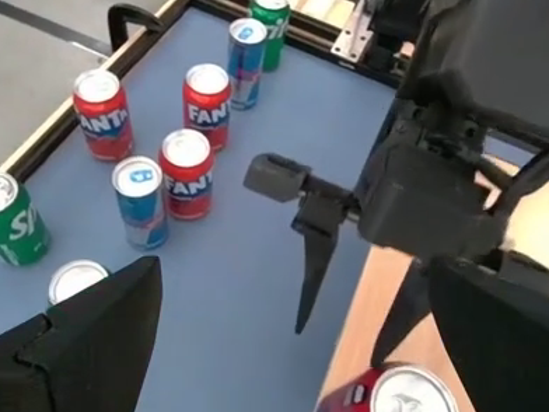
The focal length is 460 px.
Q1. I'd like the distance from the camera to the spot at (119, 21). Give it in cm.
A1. Somewhere near 75.6 cm.

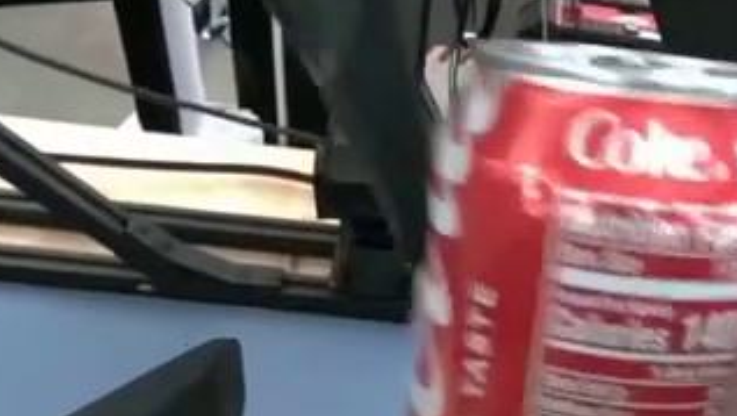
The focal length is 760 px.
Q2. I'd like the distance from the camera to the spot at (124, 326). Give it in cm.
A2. Somewhere near 53.2 cm.

